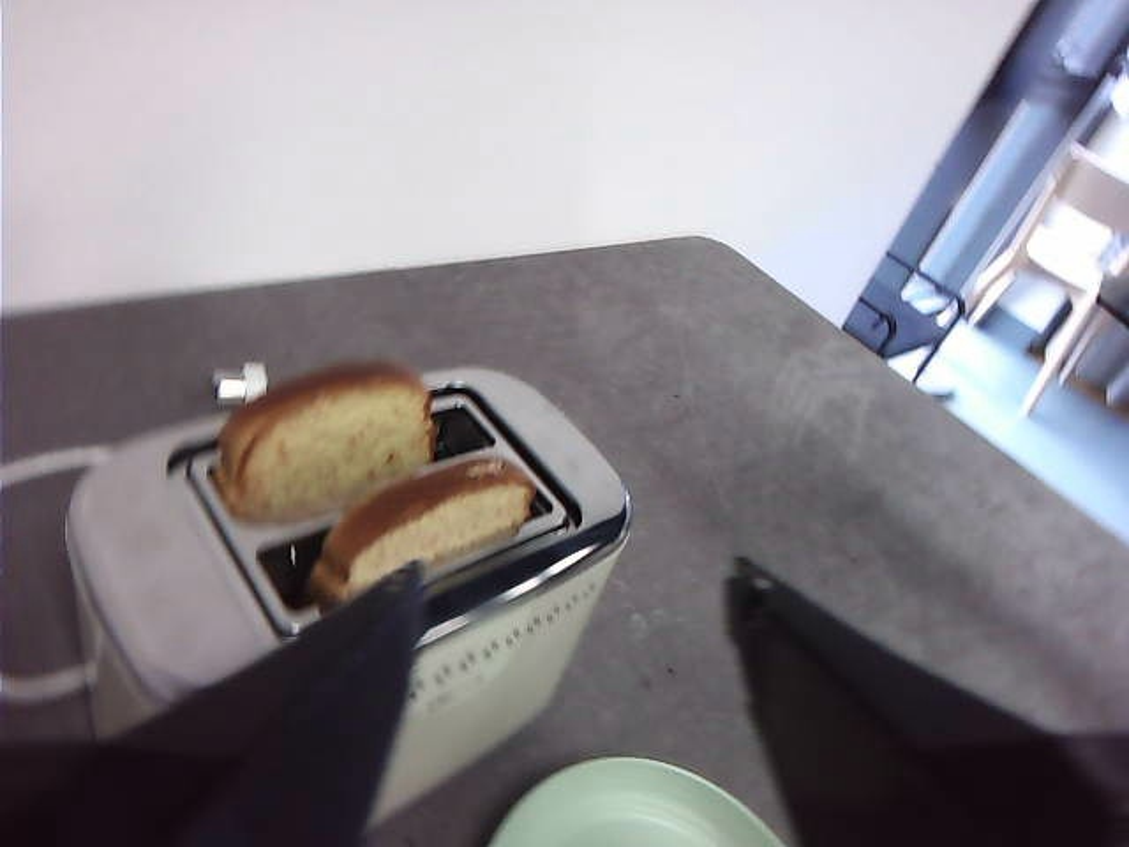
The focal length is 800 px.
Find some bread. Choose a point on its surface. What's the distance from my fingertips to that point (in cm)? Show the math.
Where the fingertips would meet: at (577, 586), depth ≈ 13.3 cm
Bread: at (327, 436), depth ≈ 37.7 cm
Forward = object depth - fingertip depth = 37.7 - 13.3 = 24.4 cm
Right of the fingertips ≈ -11.8 cm
Down from the fingertips ≈ -2.1 cm
Total distance = √(forward² + right² + down²) = √(24.4² + (-11.8)² + (-2.1)²) = 27.2 cm
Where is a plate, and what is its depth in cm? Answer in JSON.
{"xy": [602, 802], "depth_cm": 48.1}
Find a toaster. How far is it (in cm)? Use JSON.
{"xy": [189, 590], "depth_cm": 32.0}
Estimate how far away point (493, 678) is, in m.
0.402
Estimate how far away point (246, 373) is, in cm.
64.7
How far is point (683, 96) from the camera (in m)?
0.992
